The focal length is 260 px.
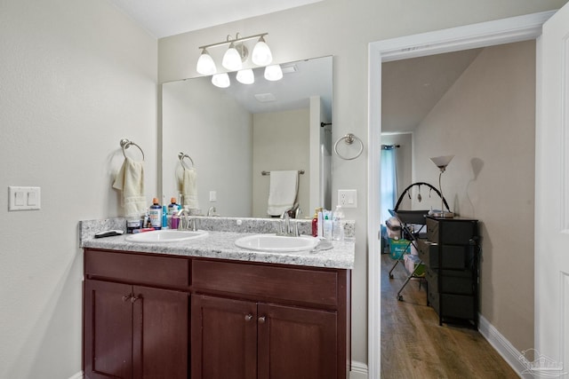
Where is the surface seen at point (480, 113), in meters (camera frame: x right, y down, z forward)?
(1.76, -0.69, 2.31)

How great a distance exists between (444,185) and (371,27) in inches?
98.8

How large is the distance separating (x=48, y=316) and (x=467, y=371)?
2503 mm

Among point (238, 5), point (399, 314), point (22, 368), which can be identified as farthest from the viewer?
point (399, 314)

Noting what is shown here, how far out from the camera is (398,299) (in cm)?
280

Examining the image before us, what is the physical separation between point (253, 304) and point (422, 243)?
2.06 meters

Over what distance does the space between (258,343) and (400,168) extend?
5.02 metres

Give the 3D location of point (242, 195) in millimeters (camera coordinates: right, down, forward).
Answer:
(-300, 44, 1832)

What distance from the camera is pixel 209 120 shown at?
6.41 feet

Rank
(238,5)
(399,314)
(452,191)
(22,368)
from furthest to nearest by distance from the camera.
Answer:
(452,191)
(399,314)
(238,5)
(22,368)

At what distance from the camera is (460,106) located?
2801 mm

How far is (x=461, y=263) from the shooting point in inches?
85.5

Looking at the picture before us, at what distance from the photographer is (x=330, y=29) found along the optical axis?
5.31ft

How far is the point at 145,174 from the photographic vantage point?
191 centimetres

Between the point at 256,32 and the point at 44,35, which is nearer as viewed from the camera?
the point at 44,35

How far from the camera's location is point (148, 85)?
1952 mm

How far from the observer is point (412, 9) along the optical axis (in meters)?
1.48

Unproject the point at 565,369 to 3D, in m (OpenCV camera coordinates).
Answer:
(1.27, 0.82, 1.17)

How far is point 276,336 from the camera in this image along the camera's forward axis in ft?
3.60

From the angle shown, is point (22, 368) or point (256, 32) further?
point (256, 32)

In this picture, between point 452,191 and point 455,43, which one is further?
point 452,191

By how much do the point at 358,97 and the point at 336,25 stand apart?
0.48m

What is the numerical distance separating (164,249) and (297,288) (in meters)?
0.69
